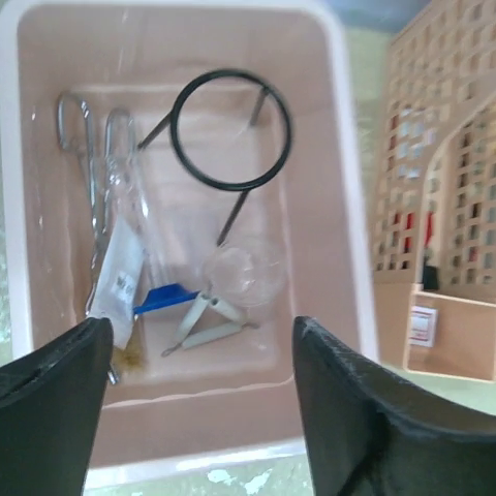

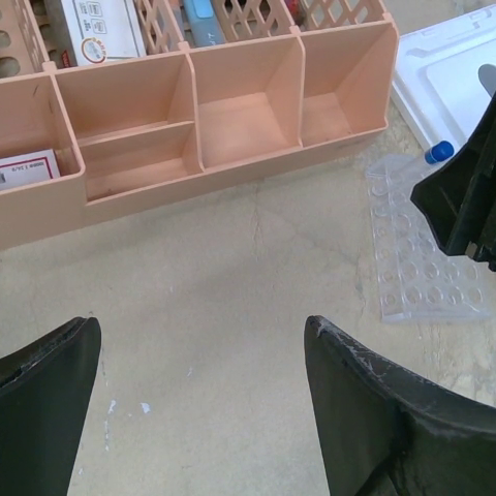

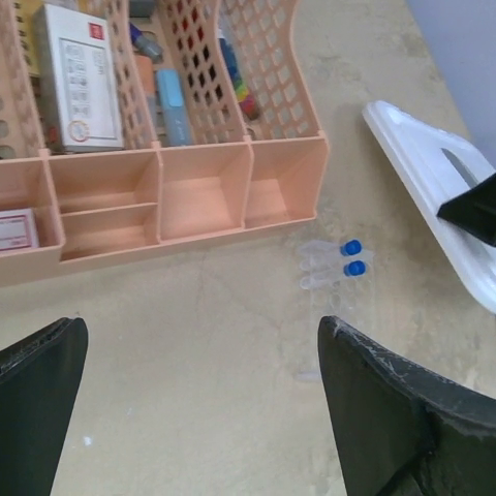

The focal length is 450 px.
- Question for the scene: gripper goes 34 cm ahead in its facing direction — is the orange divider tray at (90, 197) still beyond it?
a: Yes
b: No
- b
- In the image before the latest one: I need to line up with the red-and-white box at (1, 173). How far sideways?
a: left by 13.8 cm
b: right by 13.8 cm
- a
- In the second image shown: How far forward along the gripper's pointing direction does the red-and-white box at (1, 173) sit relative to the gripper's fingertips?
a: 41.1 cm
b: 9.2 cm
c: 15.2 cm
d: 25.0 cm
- c
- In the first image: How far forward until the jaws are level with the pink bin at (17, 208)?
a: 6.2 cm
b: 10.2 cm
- b
